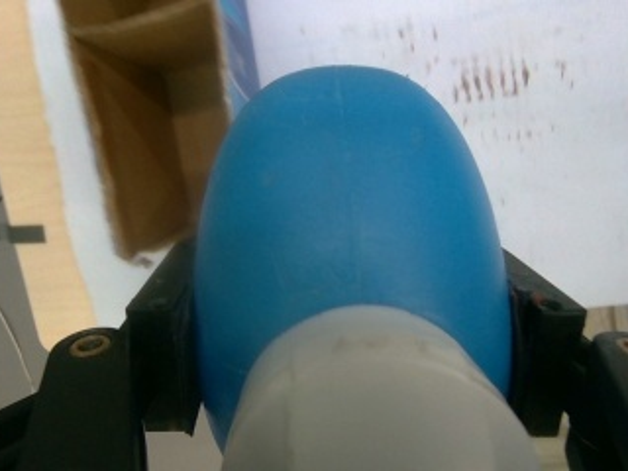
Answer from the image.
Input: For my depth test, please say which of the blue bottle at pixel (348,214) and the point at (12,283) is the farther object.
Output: point at (12,283)
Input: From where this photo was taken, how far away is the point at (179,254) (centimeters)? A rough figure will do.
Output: 10
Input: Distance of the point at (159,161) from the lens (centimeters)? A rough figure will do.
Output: 37
